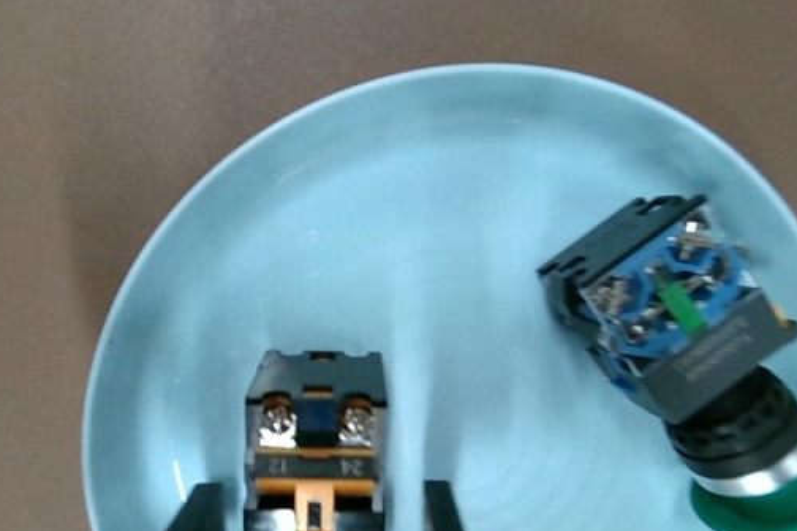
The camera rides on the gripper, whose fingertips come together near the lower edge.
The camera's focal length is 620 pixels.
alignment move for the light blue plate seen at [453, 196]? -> Right 3.3 cm, up 8.4 cm.
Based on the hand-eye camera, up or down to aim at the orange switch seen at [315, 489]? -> Up.
